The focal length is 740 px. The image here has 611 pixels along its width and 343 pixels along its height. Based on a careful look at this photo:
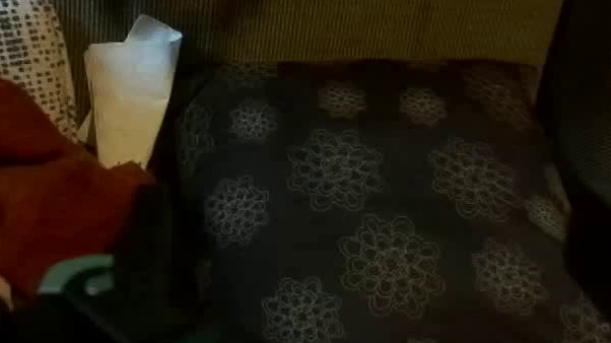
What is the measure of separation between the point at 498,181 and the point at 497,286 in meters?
0.122

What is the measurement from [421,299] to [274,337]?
142 millimetres

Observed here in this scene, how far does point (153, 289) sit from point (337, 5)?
0.764m

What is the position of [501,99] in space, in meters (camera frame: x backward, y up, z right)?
(-0.897, 0.085, 0.228)

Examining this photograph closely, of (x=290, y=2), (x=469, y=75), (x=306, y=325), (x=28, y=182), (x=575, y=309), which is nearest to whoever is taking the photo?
(x=28, y=182)

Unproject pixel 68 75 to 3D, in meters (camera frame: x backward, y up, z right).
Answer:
(-0.676, 0.090, -0.222)

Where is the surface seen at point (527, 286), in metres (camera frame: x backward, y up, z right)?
(-0.748, -0.110, 0.211)

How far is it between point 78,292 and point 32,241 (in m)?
0.485

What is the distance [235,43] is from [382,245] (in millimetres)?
282

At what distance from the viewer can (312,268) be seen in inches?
28.04

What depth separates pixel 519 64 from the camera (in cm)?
97.8

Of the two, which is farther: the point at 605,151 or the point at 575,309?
the point at 605,151

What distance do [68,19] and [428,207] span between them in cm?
41.9

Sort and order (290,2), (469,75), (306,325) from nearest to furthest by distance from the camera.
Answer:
1. (306,325)
2. (290,2)
3. (469,75)

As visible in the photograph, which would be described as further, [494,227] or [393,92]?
[393,92]

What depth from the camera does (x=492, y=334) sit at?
28.00 inches

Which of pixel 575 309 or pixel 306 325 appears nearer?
pixel 306 325

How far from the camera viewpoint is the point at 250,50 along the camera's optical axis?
84.1 cm

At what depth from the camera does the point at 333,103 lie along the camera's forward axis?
819 mm

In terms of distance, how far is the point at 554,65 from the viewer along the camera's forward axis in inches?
39.43

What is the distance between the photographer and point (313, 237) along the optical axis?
28.62 inches

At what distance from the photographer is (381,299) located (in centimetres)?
70.6

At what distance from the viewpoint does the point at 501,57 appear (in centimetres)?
96.3
